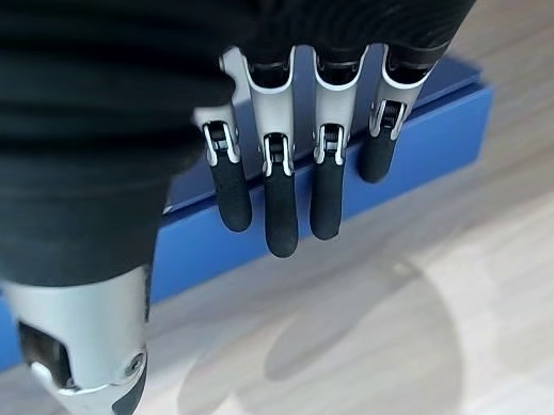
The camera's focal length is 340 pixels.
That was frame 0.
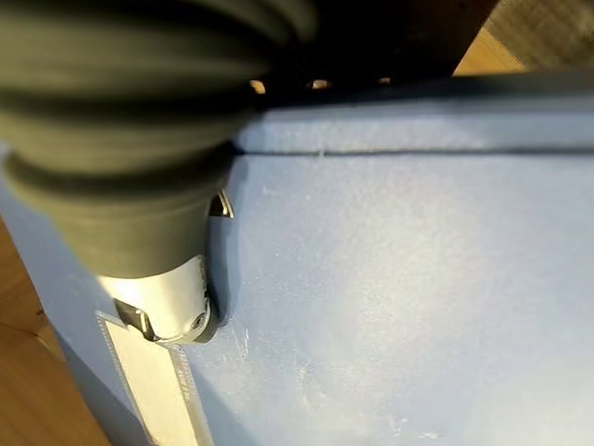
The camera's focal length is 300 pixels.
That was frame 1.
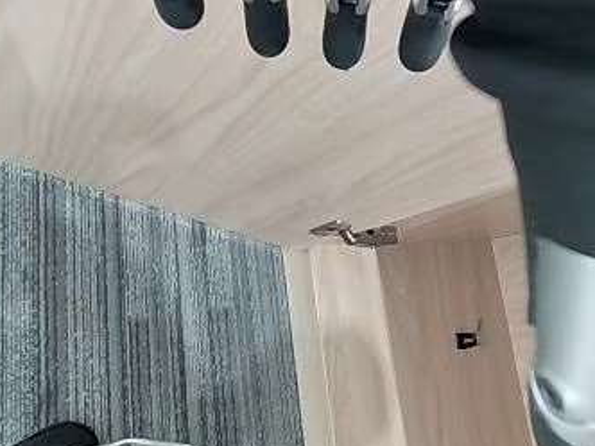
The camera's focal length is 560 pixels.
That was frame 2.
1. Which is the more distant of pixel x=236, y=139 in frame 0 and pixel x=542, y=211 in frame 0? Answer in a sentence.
I think pixel x=542, y=211 in frame 0.
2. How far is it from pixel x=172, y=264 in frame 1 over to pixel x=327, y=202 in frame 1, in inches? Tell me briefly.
1.8 inches or so.
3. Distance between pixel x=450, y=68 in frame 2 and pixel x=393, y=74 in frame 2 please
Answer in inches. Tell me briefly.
1.4 inches
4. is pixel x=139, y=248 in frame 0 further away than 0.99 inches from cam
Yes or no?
yes
